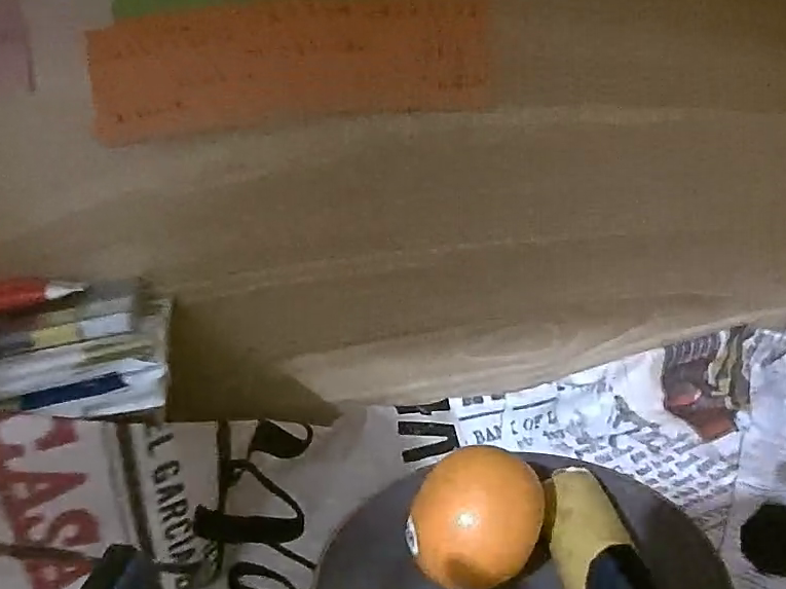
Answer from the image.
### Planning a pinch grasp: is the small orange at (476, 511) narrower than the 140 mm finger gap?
Yes

